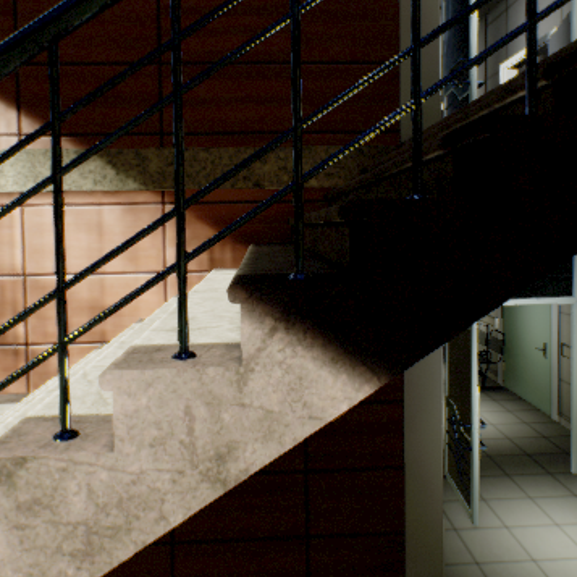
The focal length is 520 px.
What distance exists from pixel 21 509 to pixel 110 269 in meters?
2.78

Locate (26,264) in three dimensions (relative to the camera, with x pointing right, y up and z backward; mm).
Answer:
(-1886, 191, -3692)

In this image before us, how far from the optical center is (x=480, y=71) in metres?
9.60

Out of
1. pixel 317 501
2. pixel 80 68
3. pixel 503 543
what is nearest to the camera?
pixel 80 68

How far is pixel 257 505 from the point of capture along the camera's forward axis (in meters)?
4.01

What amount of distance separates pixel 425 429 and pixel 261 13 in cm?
328

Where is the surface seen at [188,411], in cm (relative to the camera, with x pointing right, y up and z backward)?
(-21, -25, -112)

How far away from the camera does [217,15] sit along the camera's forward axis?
1108 millimetres

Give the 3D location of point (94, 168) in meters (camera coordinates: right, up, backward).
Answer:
(-1.39, 0.87, -3.61)

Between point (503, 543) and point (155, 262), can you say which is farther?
point (503, 543)

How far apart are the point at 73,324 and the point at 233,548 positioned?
6.71 feet

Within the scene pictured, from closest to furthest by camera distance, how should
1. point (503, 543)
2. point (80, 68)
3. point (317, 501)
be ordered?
point (80, 68) → point (317, 501) → point (503, 543)

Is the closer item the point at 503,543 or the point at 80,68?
the point at 80,68

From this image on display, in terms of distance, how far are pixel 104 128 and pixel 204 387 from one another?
306 cm

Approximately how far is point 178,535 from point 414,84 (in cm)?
381

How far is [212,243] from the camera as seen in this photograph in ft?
3.83

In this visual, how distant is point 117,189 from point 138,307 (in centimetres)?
86

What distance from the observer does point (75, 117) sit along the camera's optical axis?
358cm

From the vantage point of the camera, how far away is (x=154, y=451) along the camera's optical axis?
1125 mm

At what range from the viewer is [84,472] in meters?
1.12

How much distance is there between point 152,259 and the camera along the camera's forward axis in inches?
147

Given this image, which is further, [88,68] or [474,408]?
[474,408]

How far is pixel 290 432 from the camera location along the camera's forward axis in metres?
1.14
